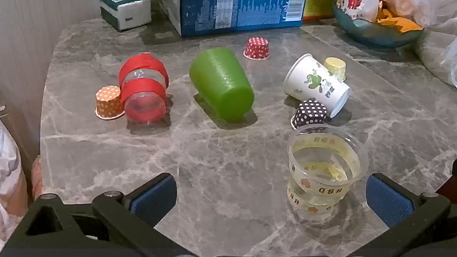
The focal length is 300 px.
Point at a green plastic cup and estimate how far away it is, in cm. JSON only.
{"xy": [216, 73], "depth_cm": 35.4}
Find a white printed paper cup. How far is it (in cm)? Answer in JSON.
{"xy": [306, 80], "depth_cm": 38.4}
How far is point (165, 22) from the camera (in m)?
0.621
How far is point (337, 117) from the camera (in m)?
0.408
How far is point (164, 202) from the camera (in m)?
0.117
